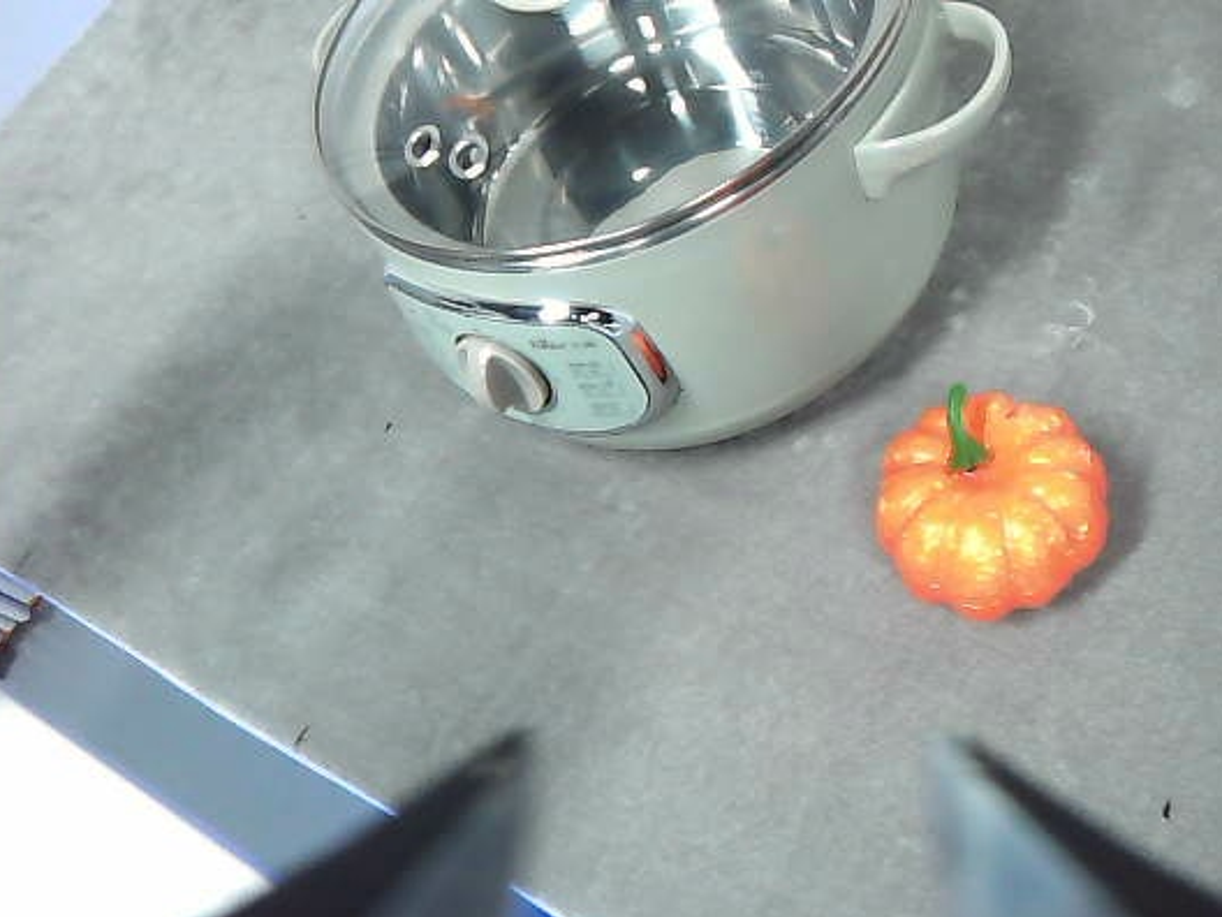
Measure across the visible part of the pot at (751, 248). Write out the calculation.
Real span: about 22.9 cm
Edges: (362, 223), (950, 223)
Apparent span = 950 - 362 = 588 px
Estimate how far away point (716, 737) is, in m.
0.41
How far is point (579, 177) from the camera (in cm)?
52.4
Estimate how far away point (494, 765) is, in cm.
11.3
